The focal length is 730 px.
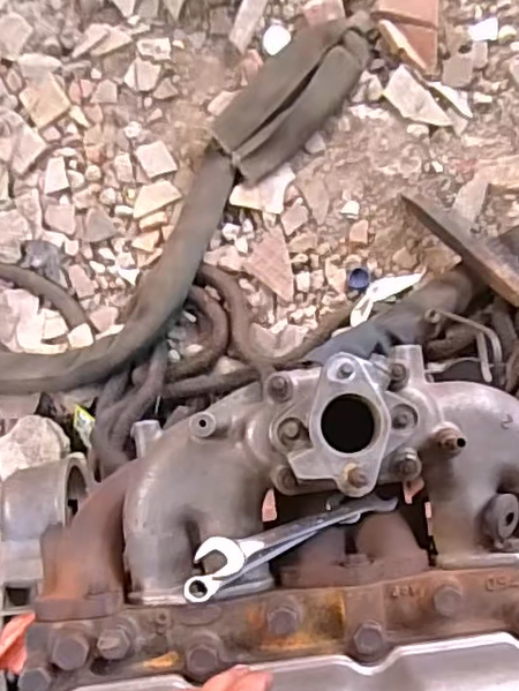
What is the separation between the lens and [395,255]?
1.068 metres

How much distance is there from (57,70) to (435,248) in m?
0.611

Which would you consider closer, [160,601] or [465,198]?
[160,601]

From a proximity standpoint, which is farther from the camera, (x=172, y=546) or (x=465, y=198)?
(x=465, y=198)

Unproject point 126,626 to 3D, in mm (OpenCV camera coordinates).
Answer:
(-88, 186, 463)

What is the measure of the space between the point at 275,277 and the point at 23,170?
0.402 metres

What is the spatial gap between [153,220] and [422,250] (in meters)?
0.392

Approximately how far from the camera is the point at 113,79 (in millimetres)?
1159

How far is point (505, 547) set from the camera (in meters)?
0.488

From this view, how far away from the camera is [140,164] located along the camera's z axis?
1.139 meters

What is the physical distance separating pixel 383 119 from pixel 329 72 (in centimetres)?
9.9

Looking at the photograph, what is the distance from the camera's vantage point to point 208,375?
1040 millimetres

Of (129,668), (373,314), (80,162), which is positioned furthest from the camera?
(80,162)

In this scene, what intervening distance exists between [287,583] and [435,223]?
68.8 cm

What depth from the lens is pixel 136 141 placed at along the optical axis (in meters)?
1.147

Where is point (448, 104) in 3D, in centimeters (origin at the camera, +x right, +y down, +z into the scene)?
(26.8, -33.0, 108.8)

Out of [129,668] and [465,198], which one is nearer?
[129,668]

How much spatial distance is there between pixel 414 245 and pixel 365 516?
24.54 inches

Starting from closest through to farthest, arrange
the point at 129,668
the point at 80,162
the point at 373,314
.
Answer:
the point at 129,668 < the point at 373,314 < the point at 80,162

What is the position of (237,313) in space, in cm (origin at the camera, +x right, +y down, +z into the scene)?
(-3.0, -4.0, 106.5)

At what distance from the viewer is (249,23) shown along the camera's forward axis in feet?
3.728

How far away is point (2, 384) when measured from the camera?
1.100 metres

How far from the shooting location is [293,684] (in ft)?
1.373
